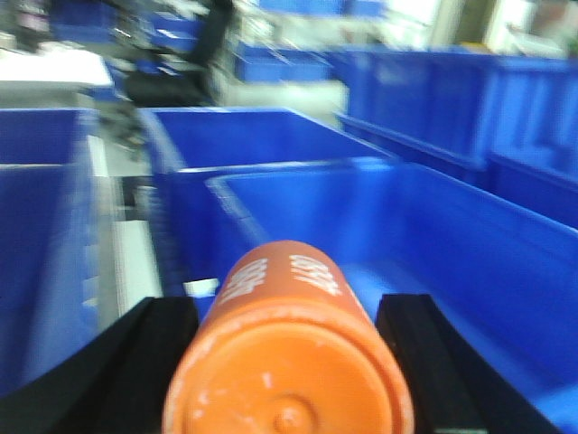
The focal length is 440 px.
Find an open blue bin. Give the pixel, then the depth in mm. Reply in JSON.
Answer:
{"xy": [470, 235], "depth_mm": 571}

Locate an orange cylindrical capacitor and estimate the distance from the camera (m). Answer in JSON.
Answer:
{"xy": [287, 363], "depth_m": 0.086}

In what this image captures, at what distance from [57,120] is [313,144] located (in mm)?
494

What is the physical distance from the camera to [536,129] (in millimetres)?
742

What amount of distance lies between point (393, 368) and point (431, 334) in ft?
0.049

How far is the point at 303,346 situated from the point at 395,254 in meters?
0.646

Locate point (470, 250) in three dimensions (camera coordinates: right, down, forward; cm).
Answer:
(24.5, 6.9, 57.2)

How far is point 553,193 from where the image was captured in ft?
2.040

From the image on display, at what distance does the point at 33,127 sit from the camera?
2.698ft

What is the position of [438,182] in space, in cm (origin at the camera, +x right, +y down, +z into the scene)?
(22.2, -2.1, 62.0)

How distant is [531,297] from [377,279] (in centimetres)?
20.5

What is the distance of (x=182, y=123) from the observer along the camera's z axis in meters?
0.960

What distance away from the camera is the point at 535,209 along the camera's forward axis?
2.135ft

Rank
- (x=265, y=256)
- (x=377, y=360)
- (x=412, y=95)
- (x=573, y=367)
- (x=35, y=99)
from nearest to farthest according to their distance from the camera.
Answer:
1. (x=377, y=360)
2. (x=265, y=256)
3. (x=573, y=367)
4. (x=412, y=95)
5. (x=35, y=99)

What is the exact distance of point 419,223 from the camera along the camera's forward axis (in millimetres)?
656

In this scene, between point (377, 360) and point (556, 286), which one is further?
point (556, 286)

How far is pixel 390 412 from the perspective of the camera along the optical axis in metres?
0.083

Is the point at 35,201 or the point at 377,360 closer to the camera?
the point at 377,360

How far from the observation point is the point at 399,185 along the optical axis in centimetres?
65.6
